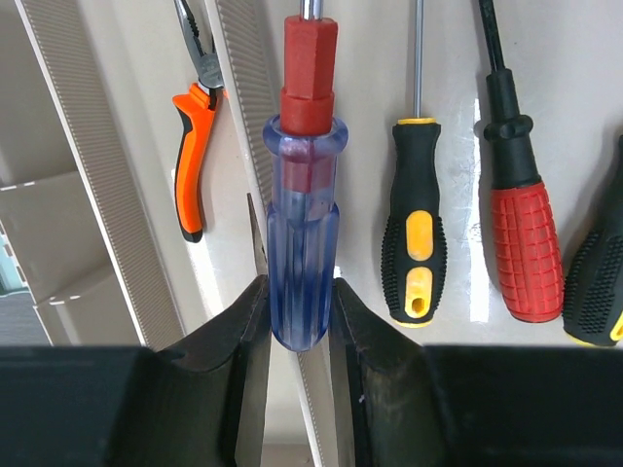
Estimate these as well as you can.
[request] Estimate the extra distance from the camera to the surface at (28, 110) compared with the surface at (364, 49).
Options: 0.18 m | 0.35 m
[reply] 0.18 m
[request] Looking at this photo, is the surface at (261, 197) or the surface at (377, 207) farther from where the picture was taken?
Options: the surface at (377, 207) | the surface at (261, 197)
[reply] the surface at (377, 207)
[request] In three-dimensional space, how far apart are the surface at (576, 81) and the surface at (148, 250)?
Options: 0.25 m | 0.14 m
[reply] 0.25 m
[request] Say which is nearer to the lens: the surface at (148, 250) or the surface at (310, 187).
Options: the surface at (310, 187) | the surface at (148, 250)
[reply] the surface at (310, 187)
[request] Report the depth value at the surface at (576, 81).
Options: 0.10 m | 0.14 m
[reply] 0.14 m
